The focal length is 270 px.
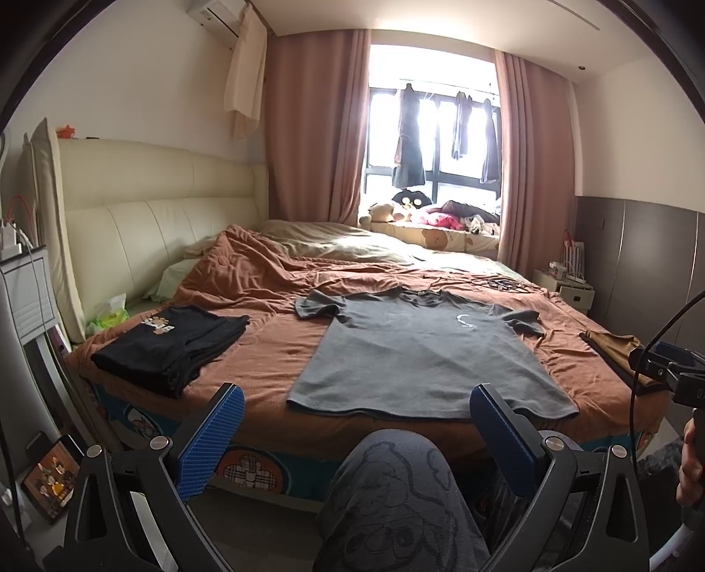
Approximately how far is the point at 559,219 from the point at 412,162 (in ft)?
4.42

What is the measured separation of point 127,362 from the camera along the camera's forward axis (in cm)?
38.6

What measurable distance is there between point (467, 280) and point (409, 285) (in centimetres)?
34.8

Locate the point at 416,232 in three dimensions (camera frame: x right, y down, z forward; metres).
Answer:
(0.483, -0.564, 2.002)

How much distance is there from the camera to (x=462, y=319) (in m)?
0.82

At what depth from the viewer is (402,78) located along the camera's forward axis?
1830mm

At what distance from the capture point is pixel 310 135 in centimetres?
156.6

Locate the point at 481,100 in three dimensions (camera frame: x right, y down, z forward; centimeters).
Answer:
(121.0, -195.0, 181.2)

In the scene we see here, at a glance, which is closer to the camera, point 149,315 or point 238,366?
point 238,366

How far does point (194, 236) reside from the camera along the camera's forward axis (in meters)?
1.09

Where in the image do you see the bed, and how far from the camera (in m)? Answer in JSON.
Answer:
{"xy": [265, 365], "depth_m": 0.526}

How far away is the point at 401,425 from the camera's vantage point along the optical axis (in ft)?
1.28

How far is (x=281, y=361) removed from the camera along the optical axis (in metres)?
0.55

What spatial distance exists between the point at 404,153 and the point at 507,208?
3.119ft

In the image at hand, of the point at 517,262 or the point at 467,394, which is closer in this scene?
the point at 467,394

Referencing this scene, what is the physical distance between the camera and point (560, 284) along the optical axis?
4.973 ft

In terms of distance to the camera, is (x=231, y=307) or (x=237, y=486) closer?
(x=237, y=486)

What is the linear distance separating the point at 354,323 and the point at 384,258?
75.6 centimetres

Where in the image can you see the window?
(441,145)
